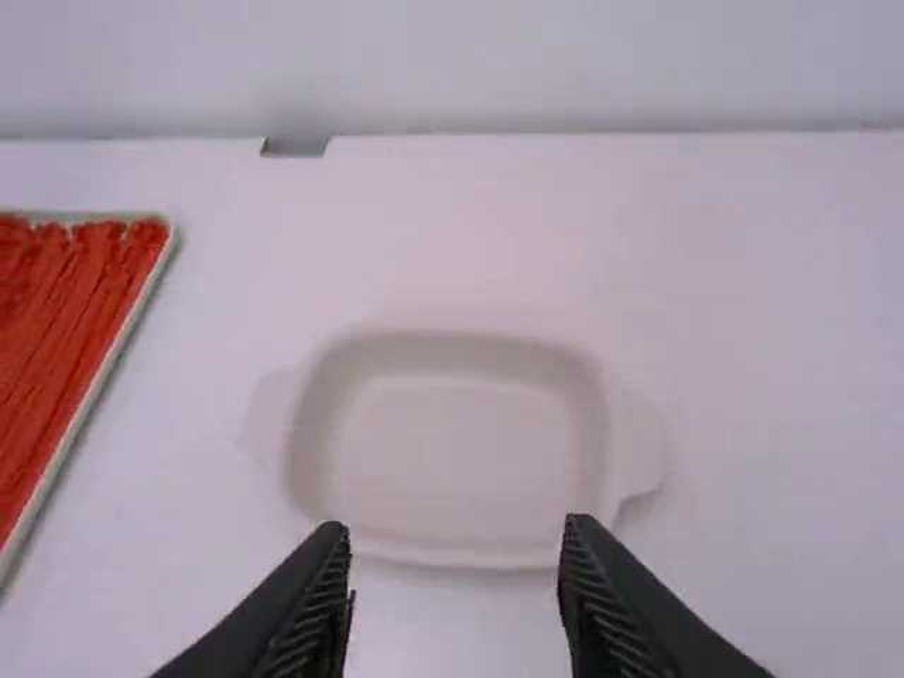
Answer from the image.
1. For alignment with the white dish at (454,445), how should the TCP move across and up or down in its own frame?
Left: 0.002 meters; down: 0.135 meters
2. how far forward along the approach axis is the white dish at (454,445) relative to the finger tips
Approx. 0.215 meters
